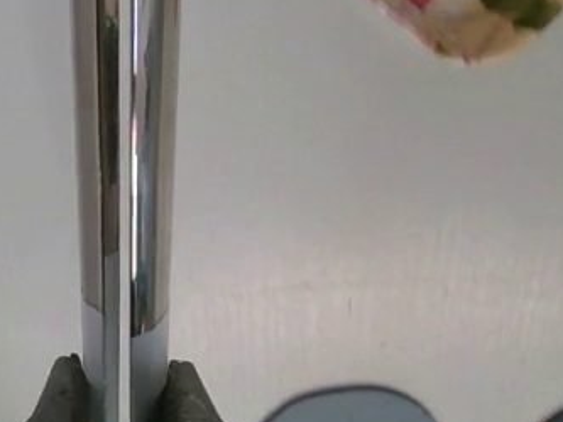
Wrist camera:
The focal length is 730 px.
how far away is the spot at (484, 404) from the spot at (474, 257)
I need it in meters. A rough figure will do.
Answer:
about 0.07 meters
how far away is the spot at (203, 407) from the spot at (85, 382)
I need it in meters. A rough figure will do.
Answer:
about 0.02 meters
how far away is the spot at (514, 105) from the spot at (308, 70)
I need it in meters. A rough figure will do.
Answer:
about 0.07 meters
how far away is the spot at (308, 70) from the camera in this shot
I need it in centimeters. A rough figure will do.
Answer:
about 25 centimeters
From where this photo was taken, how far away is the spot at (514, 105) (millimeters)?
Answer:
about 263 millimeters
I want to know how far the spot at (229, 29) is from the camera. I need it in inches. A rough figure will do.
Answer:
about 9 inches
